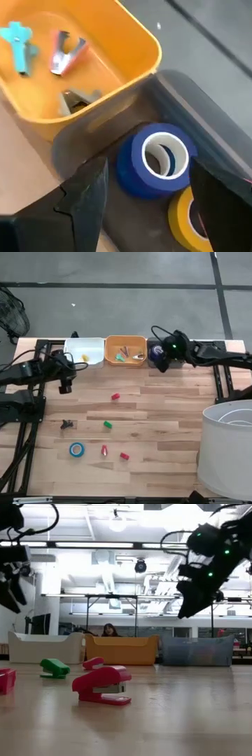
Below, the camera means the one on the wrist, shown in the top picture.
With respect to the gripper tips, the lateral displacement of the orange bin at x=111, y=42 is 3 centimeters to the left.
To grasp the yellow tape roll at x=188, y=224, the jaws have to slide right.
The dark blue tape roll at x=155, y=160 is positioned to the gripper's right.
The gripper-frame vertical offset from the gripper line to the yellow tape roll at x=188, y=224 comes out to 9 centimeters down.
